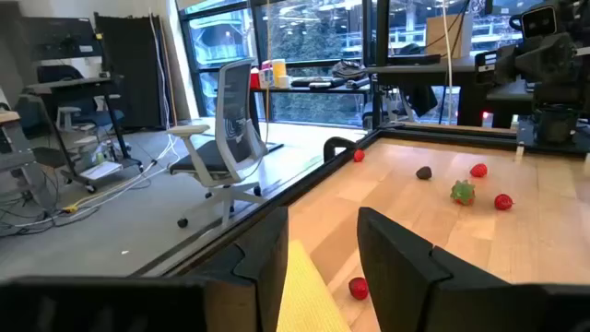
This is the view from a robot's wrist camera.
Suppose a light puff of air blows the red berry located at (x=502, y=202) slightly toward the camera's left. Do the red berry located at (x=502, y=202) and the red fruit located at (x=357, y=285) end up closer together or further apart? closer together
From the camera's view, does putting your hand on the left side of the red fruit located at (x=357, y=285) and pushing move the red fruit located at (x=357, y=285) toward the red berry located at (x=502, y=202)? yes
If you read the image row by row starting at the top edge, which of the red berry located at (x=502, y=202) or the red fruit located at (x=357, y=285) comes up first? the red berry
As a diptych made by cutting this image in two, which panel shows the part of the tan board located at (x=525, y=243), right or left? right
